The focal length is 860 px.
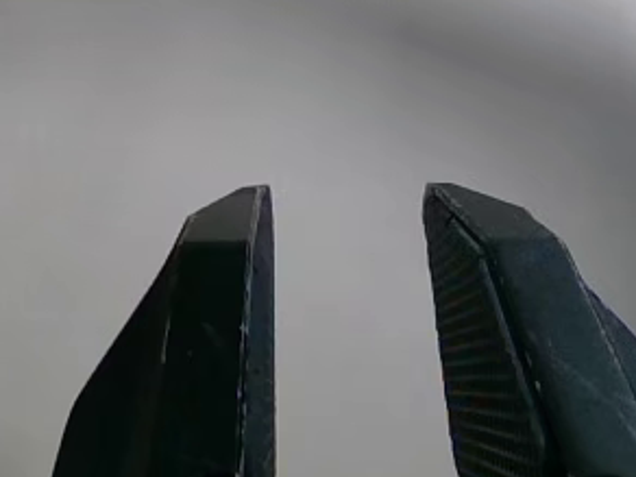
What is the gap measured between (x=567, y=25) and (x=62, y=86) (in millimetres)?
166

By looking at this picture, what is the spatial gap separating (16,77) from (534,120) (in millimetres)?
146

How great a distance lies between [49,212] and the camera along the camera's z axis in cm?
19.5

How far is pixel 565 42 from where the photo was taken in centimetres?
27.8

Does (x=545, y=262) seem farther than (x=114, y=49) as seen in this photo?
No

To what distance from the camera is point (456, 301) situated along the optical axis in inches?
3.44

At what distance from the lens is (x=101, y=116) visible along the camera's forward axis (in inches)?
8.70

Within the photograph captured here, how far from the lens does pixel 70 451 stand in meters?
0.066

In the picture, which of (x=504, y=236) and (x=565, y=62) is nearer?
(x=504, y=236)

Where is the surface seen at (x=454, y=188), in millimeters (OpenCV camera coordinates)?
(15, -6, 97)

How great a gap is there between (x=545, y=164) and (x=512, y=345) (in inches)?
6.73

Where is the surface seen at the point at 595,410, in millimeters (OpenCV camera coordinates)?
(20, 12, 65)

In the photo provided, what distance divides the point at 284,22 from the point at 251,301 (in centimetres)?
20.4

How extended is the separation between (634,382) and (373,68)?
0.633 ft

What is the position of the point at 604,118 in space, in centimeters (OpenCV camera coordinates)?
(8.3, -3.5, 25.1)

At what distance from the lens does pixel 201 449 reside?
0.204 ft

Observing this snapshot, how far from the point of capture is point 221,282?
0.075 m

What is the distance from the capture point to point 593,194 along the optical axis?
0.226m

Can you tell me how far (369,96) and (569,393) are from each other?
7.20 inches

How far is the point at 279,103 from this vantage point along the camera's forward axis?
0.768 feet

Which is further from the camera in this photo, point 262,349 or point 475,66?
point 475,66
